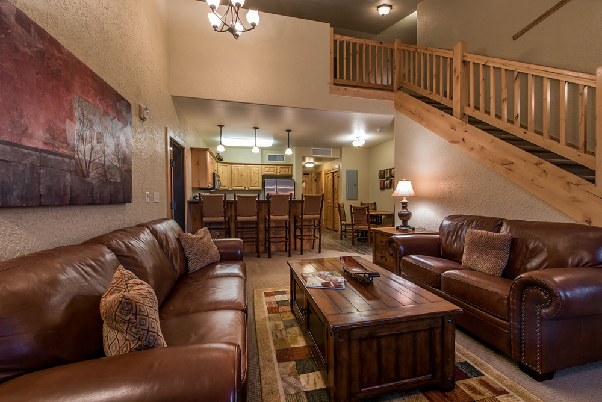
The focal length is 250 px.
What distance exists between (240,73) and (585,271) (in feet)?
14.0

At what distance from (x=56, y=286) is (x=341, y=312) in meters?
1.22

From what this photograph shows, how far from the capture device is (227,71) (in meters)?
3.83

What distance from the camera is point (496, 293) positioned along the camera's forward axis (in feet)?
5.74

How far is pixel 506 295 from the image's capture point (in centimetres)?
168

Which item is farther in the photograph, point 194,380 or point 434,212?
point 434,212

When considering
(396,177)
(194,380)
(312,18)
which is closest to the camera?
(194,380)

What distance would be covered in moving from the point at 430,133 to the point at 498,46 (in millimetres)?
1471

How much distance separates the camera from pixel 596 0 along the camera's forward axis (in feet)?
8.23

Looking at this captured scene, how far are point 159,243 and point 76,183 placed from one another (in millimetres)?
739

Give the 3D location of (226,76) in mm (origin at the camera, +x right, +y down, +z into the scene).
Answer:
(-1119, -1872, 3826)

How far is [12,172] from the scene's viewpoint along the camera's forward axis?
1066 mm

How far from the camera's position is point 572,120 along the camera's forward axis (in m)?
2.79

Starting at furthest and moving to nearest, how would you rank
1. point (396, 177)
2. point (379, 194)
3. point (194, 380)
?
point (379, 194)
point (396, 177)
point (194, 380)

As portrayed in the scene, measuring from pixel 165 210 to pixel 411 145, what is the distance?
12.6 ft

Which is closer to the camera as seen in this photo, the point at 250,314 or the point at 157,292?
the point at 157,292

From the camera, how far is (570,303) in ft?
4.57

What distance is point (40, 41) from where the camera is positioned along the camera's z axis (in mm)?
1218

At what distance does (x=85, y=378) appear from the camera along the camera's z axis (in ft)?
2.23

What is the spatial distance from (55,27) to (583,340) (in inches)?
137

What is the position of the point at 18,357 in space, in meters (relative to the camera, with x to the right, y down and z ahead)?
(-0.79, 0.44, 0.71)

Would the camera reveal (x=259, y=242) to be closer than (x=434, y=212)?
No

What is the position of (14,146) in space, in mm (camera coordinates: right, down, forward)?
(-1204, -229, 1069)
